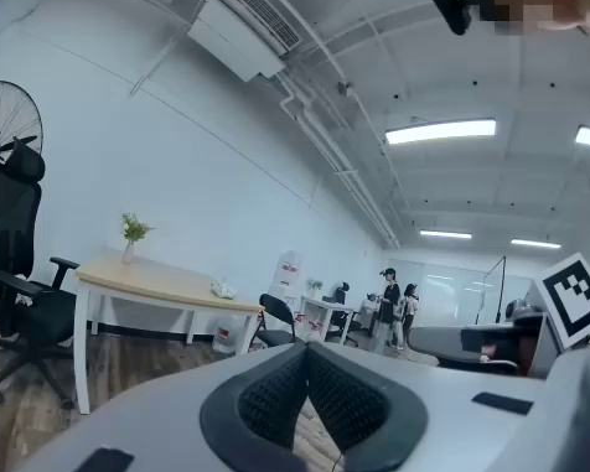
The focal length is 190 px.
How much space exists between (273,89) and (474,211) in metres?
4.755

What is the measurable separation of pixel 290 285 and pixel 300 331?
59.6cm

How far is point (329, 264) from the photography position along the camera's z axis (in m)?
3.330

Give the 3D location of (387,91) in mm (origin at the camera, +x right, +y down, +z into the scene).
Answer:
(1159, -1931, 1973)

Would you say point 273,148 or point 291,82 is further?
point 273,148

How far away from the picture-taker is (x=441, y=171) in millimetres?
2858

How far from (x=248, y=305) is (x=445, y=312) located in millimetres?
5182

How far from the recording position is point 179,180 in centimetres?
158.1

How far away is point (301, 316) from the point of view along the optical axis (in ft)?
7.947

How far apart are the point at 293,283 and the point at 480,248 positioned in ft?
17.000

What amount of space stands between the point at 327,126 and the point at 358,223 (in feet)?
7.114

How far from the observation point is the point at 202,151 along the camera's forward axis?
1.719 m

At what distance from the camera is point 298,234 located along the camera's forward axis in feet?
8.936

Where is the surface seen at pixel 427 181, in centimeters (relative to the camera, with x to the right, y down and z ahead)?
(284.3, -125.4, 348.3)

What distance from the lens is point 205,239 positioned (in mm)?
1787

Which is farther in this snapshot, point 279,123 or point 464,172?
point 464,172

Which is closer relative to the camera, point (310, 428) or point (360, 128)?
point (310, 428)

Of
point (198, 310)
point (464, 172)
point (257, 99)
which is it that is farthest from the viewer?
point (464, 172)

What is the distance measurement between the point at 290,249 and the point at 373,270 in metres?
3.337

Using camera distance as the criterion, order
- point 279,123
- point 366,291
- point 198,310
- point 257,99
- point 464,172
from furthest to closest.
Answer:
point 366,291 > point 464,172 > point 279,123 > point 257,99 > point 198,310

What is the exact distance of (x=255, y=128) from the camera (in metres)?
2.135

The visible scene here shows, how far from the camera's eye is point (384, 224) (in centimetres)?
385.1

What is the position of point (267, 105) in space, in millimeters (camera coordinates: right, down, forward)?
(-378, -1707, 2213)
